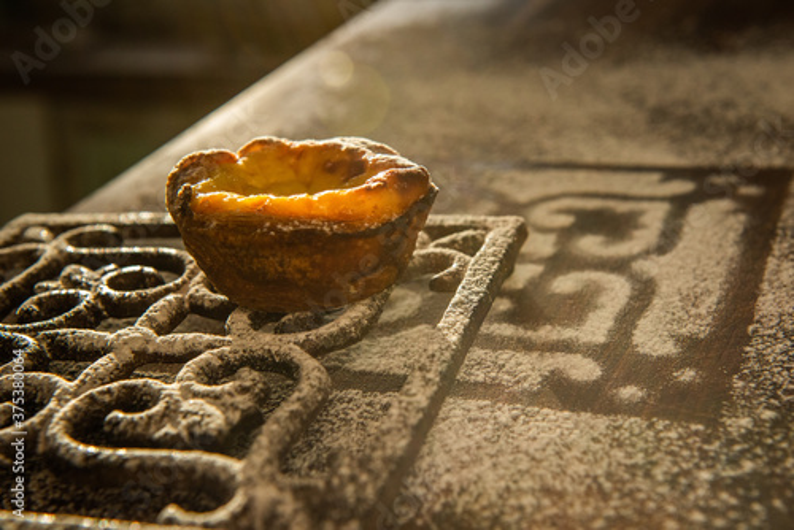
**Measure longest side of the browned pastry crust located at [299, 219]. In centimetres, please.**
Roughly 6.9 cm.

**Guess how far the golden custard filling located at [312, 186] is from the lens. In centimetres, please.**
Roughly 30.0 cm.

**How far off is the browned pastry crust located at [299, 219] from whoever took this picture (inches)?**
Roughly 10.8 in.

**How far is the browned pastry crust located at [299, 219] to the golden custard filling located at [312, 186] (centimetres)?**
Roughly 2.9 cm.

